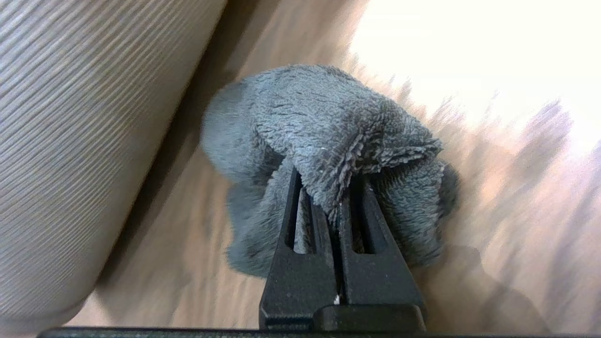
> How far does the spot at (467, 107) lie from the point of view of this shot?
14.6 cm
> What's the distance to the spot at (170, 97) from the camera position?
18.6 cm
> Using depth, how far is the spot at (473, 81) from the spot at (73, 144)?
21.1 cm
